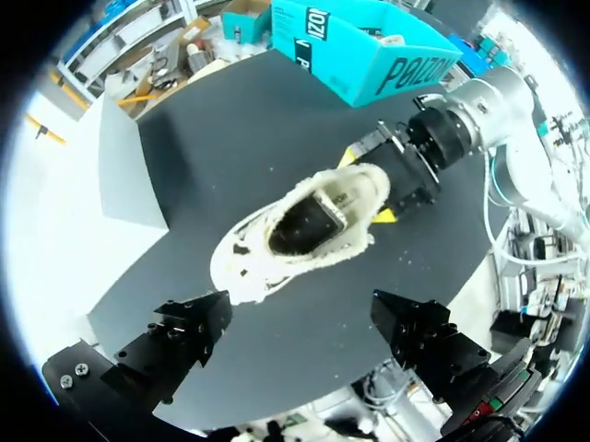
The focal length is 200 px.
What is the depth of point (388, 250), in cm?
27.7
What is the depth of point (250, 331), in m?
0.250
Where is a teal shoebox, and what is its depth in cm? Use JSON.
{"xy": [363, 64], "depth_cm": 20.6}
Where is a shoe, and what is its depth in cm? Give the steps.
Pixel: (314, 229)
Edges: (283, 197), (319, 267)
Size in the image = sqrt((319 - 283)^2 + (267 - 197)^2) = 79 px
Real size: about 7.3 cm
Depth = focal length * real size / size in the image = 200 * 7.3 / 79 = 18.5 cm
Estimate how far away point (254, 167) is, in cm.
28.1
